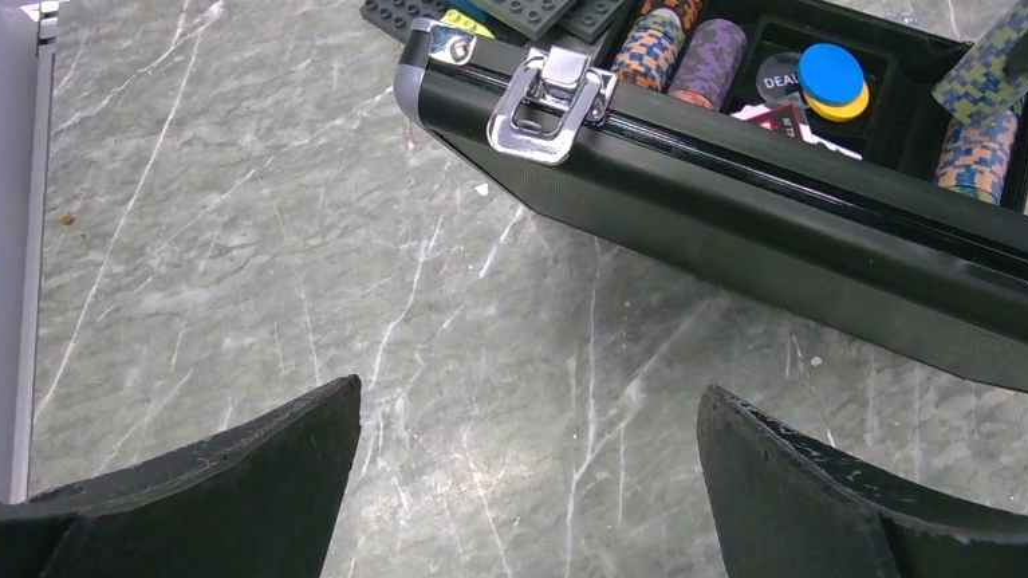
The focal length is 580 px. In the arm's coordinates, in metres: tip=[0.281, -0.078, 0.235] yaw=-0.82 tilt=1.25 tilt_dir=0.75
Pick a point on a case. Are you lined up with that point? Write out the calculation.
Case: pixel (972, 287)
Spot straight below the gripper: (548, 482)
Error right in the picture ≈ 0.121 m
Error up in the picture ≈ 0.030 m
Picture right, in the arm's axes = (cos(yaw), sin(yaw)) = (cos(-0.82), sin(-0.82)) = (0.682, -0.731)
Picture up, in the arm's axes = (-sin(yaw), cos(yaw)) = (0.731, 0.682)
Move = error right × picture right + error up × picture up = 0.121 × (0.682, -0.731) + 0.030 × (0.731, 0.682) = (0.104, -0.068) m
New position = tip + move = (0.281, -0.078) + (0.104, -0.068) = (0.385, -0.146) m
Length of the move = √(0.104² + (-0.068)²) = 0.124 m
Lined up (within 0.02 m)? 0.124 ≥ 0.02, so no
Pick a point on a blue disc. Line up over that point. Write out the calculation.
Blue disc: pixel (830, 74)
Spot straight below the gripper: (548, 482)
Error right in the picture ≈ 0.203 m
Error up in the picture ≈ 0.284 m
Picture right, in the arm's axes = (cos(yaw), sin(yaw)) = (cos(-0.82), sin(-0.82)) = (0.682, -0.731)
Picture up, in the arm's axes = (-sin(yaw), cos(yaw)) = (0.731, 0.682)
Move = error right × picture right + error up × picture up = 0.203 × (0.682, -0.731) + 0.284 × (0.731, 0.682) = (0.346, 0.045) m
New position = tip + move = (0.281, -0.078) + (0.346, 0.045) = (0.627, -0.033) m
Length of the move = √(0.346² + 0.045²) = 0.349 m
Lined up before moving (within 0.02 m)? 0.349 ≥ 0.02, so no
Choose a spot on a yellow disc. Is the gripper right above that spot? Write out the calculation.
Yellow disc: pixel (834, 113)
Spot straight below the gripper: (548, 482)
Error right in the picture ≈ 0.206 m
Error up in the picture ≈ 0.255 m
Picture right, in the arm's axes = (cos(yaw), sin(yaw)) = (cos(-0.82), sin(-0.82)) = (0.682, -0.731)
Picture up, in the arm's axes = (-sin(yaw), cos(yaw)) = (0.731, 0.682)
Move = error right × picture right + error up × picture up = 0.206 × (0.682, -0.731) + 0.255 × (0.731, 0.682) = (0.327, 0.023) m
New position = tip + move = (0.281, -0.078) + (0.327, 0.023) = (0.608, -0.055) m
Length of the move = √(0.327² + 0.023²) = 0.328 m
Lined up (within 0.02 m)? 0.328 ≥ 0.02, so no
